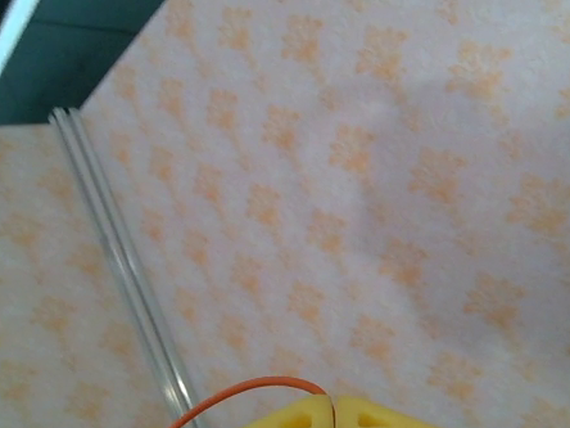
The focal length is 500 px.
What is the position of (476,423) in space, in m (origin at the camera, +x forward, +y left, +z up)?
(0.458, -0.184, -0.201)

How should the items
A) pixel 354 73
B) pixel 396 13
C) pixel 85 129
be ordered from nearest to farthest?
pixel 396 13 → pixel 354 73 → pixel 85 129

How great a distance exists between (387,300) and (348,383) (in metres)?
0.121

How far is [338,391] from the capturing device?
0.567 m

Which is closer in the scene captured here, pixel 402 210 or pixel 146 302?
pixel 402 210

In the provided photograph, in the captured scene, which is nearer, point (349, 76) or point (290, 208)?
point (349, 76)

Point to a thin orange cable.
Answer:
[213, 400]

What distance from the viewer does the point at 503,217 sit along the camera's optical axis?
411 mm

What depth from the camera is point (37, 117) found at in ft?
11.854

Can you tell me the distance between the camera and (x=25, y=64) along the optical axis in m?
3.433

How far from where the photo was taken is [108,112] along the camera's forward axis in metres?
0.763

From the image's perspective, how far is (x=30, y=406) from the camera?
635 millimetres

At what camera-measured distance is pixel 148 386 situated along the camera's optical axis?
73.5 centimetres

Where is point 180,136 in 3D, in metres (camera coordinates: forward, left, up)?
(0.669, 0.134, 0.099)

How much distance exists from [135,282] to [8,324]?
0.168 meters

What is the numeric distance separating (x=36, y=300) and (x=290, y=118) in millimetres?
422

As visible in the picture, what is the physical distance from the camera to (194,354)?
73.2 centimetres

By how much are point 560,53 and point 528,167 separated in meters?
0.089
